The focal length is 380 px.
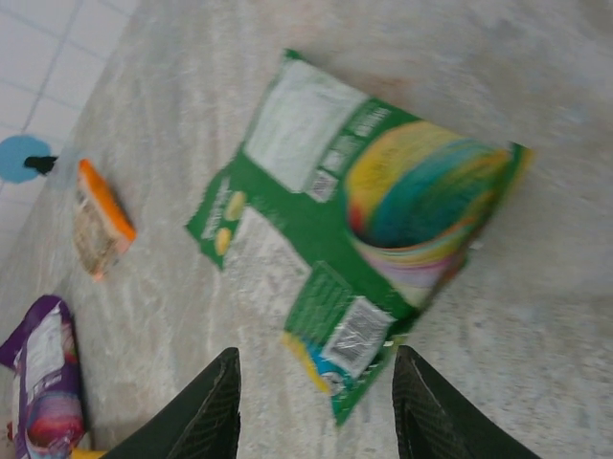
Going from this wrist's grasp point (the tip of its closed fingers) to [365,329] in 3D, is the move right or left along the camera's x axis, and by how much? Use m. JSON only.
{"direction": "right", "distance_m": 0.020}

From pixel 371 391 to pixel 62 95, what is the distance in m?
0.491

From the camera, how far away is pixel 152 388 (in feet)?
0.948

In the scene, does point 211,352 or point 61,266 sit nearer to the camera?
point 211,352

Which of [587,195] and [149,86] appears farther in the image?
[149,86]

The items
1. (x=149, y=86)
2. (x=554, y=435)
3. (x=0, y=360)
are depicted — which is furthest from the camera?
(x=0, y=360)

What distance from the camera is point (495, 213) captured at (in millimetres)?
148

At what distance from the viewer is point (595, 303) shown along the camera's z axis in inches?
4.95

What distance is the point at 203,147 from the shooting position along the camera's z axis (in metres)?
0.279

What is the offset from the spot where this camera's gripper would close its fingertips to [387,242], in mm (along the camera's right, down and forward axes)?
(28, -30, 51)

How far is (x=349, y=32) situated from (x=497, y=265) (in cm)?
14.5

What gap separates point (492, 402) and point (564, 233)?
6.9cm

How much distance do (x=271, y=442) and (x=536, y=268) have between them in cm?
16.5

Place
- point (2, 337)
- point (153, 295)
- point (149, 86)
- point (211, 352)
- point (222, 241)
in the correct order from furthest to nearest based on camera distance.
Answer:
point (2, 337) → point (149, 86) → point (153, 295) → point (211, 352) → point (222, 241)

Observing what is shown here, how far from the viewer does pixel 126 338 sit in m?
0.322

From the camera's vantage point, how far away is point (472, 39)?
16.1 centimetres

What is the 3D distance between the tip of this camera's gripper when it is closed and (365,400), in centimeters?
9.6

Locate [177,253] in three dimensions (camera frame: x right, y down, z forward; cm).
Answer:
(-10.1, 1.8, 28.6)

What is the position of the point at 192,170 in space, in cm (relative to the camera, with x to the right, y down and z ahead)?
(-9.0, -4.5, 28.5)

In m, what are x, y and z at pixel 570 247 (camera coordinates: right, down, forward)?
(0.092, 0.006, 0.132)

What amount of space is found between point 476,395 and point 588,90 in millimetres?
121

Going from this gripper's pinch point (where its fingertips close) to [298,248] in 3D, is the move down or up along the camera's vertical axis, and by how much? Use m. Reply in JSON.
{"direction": "up", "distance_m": 0.026}

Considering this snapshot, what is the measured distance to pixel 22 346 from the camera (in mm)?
423

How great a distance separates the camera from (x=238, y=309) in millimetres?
236

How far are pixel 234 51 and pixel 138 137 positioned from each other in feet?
0.455

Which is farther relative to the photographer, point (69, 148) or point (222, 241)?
point (69, 148)

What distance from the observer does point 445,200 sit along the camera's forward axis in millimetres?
138
